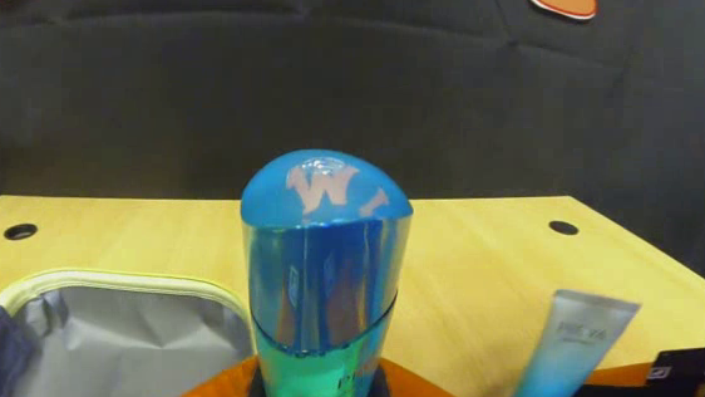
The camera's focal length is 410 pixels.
sensor-to-pixel 592,258 distance: 56.0 cm
more distant of pixel 617,187 / pixel 183,266: pixel 617,187
Euclidean pixel 21,83–pixel 133,265: 39.5 cm
